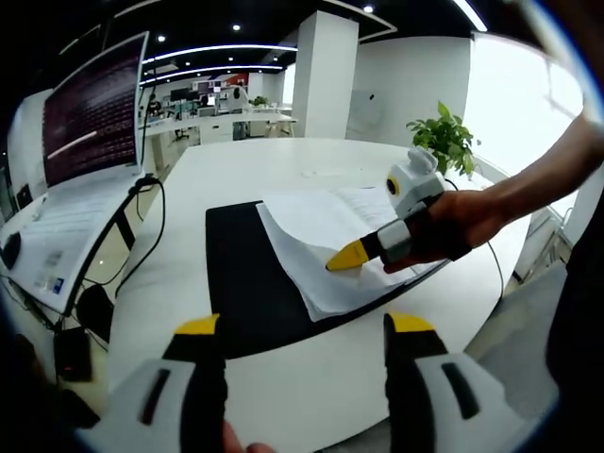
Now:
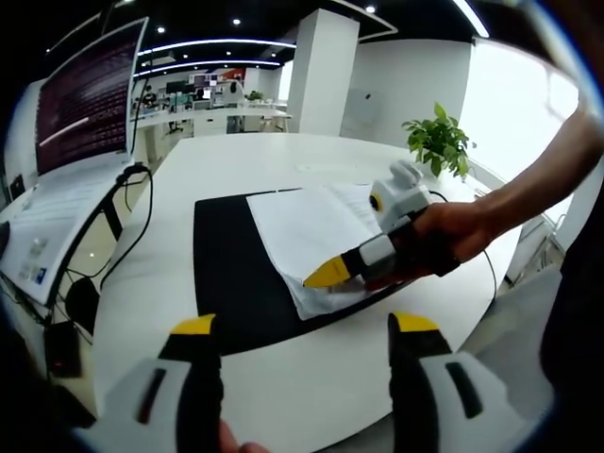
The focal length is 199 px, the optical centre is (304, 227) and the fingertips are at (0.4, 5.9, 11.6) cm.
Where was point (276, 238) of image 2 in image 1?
[287, 242]
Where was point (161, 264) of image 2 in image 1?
[175, 272]
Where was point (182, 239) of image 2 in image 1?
[194, 247]
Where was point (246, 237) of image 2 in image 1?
[257, 243]
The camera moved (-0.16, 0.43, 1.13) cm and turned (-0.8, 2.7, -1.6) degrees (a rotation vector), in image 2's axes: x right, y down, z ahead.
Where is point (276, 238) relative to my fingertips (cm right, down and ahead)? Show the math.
Match in image 1: (287, 242)
Lens distortion: small
Without the rotation = (287, 242) rotated by (0.8, -2.7, 1.6) degrees = (277, 239)
Shift in x = 277 - 276 = 1 px, too small to triangulate
Depth ≈ 31.8 cm
Right of the camera = (x - centre x) * depth / focal length = (276 - 304) * 31.8 / 199 = -4.5 cm
Down from the camera = (y - centre y) * depth / focal length = (238 - 227) * 31.8 / 199 = 1.8 cm
Offset = (right, down, depth) - fingertips = (-4.5, 1.8, 31.8) - (0.4, 5.9, 11.6) = (-4.9, -4.1, 20.2) cm
Between the fingers? no
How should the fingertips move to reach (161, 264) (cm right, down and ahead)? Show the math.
Match in image 1: (175, 272)
Lens distortion: too large to triangulate
Depth ≈ 23.5 cm
Right of the camera ≈ -21.1 cm
Down from the camera ≈ 5.6 cm
Offset = (right, down, depth) - fingertips = (-21.1, 5.6, 23.5) - (0.4, 5.9, 11.6) = (-21.5, -0.3, 11.9) cm
Between the fingers? no
